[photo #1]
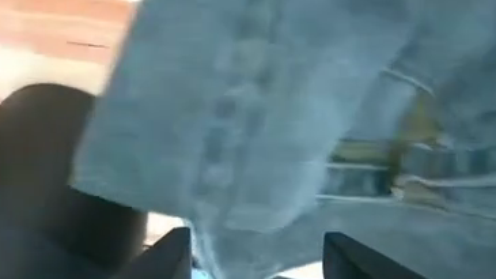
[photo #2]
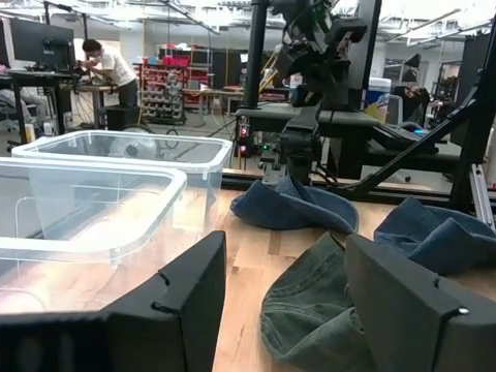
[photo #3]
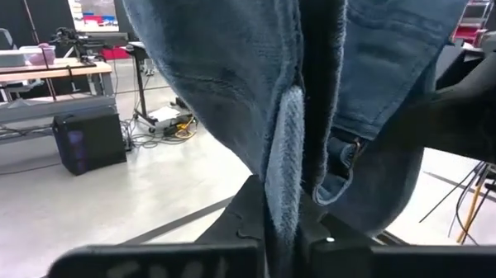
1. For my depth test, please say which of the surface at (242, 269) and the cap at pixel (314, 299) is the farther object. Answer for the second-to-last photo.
The surface at (242, 269).
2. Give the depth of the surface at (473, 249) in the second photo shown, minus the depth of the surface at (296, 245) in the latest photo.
31.7 centimeters.
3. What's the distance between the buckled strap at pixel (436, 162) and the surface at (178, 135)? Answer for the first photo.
Approximately 10.5 centimeters.
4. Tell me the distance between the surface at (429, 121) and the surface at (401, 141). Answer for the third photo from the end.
Approximately 1.2 centimeters.
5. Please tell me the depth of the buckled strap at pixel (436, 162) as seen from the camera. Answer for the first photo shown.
Approximately 17.4 centimeters.
